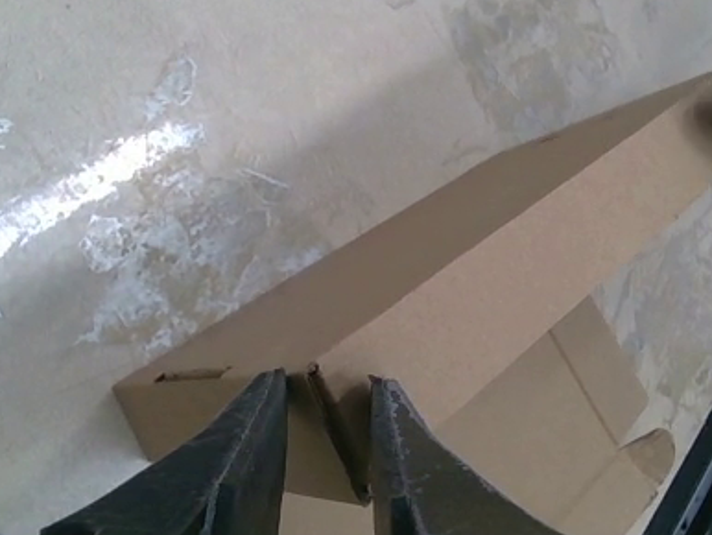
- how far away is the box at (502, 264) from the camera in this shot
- It's 17.5 cm away.
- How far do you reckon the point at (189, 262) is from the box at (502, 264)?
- roughly 13.5 cm
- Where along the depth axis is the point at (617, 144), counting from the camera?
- 21.0 cm from the camera.
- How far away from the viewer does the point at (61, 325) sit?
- Depth: 23.9 cm.
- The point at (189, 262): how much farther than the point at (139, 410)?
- It's 3.5 cm deeper.
